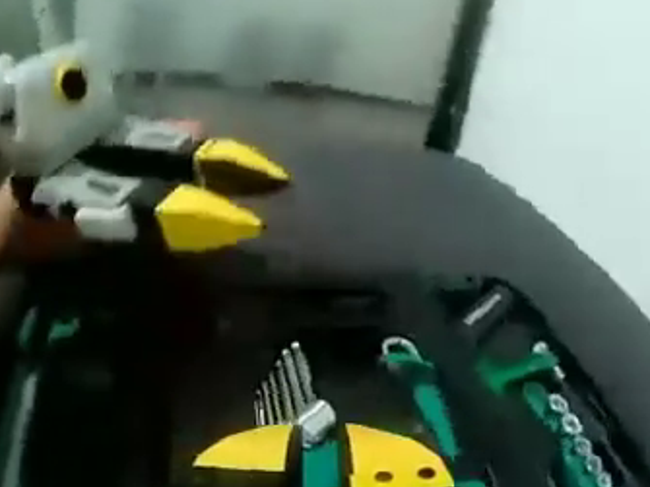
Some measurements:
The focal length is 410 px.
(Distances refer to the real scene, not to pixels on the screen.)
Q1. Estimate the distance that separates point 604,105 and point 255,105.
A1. About 588 millimeters.

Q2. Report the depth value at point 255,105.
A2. Depth: 726 millimeters.

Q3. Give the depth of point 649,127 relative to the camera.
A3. I'd say 374 millimeters.

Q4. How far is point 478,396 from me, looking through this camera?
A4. Its depth is about 209 millimeters.

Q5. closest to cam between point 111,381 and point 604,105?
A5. Point 111,381 is closest.

